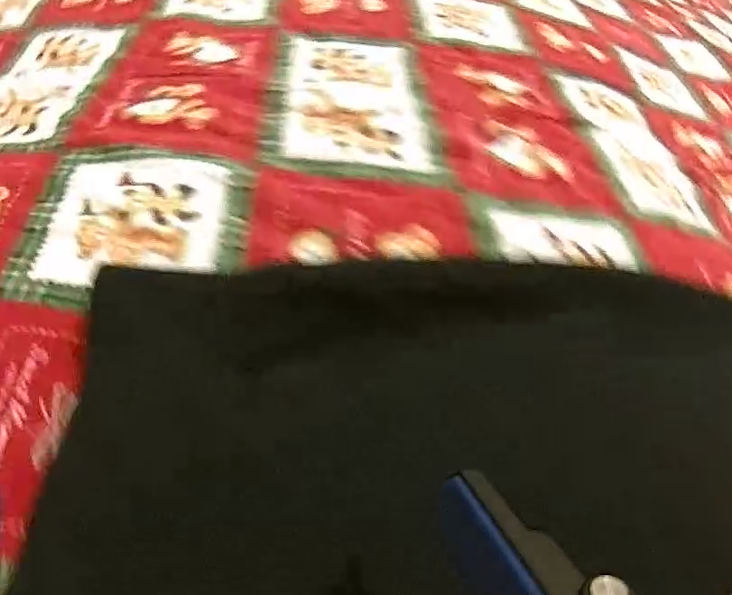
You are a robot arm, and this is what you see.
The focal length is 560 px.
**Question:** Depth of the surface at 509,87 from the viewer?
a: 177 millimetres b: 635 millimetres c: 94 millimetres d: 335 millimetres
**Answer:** d

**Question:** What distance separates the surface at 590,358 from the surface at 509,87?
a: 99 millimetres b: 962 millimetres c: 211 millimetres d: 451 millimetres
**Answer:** c

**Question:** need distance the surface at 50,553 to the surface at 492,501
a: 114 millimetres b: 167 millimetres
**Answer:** a

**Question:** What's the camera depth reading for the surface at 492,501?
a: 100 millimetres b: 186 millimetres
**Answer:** a

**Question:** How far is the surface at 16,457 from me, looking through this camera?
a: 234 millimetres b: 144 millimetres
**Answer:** b

